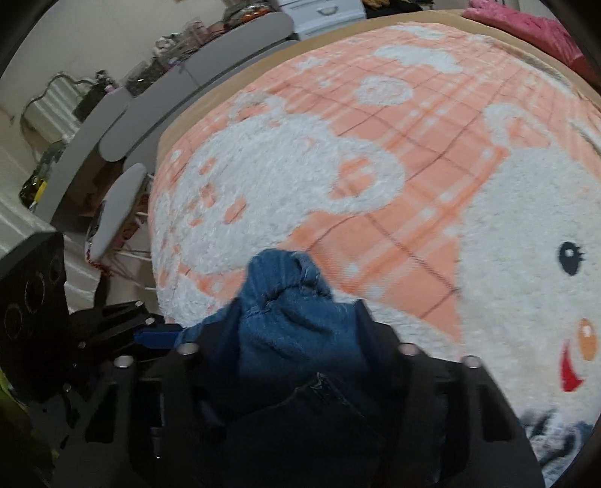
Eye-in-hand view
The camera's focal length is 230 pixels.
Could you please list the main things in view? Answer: Gripper, blue denim, patterned blanket, grey desk, stool, mirror, pink fabric
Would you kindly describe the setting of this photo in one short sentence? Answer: It looks like a bedroom, with a desk along the wall.
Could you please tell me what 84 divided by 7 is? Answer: 12
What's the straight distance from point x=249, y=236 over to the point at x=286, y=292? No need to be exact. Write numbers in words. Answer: Eighty-one millimetres
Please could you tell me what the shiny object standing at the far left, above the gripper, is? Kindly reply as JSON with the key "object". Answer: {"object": "mirror"}
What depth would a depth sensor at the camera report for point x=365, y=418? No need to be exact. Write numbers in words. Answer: Sixty-four millimetres
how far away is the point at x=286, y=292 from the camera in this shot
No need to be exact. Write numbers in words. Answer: Ninety-six millimetres
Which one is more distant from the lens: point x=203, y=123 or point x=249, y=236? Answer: Point x=203, y=123
